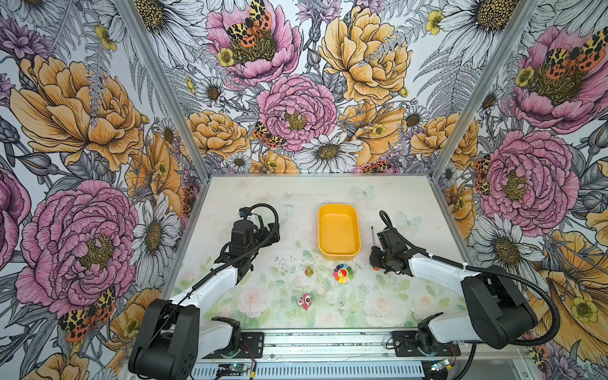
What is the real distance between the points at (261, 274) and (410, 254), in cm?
53.9
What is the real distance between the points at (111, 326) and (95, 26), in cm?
81.8
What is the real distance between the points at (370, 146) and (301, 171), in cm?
36.9
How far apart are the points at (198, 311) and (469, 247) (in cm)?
105.2
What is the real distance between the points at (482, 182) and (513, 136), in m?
0.202
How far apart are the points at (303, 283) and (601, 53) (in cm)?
101.1
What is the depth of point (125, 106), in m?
0.734
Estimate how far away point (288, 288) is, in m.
0.873
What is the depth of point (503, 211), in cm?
84.6
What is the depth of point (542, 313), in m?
0.704
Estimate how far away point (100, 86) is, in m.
0.644
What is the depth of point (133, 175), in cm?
76.7
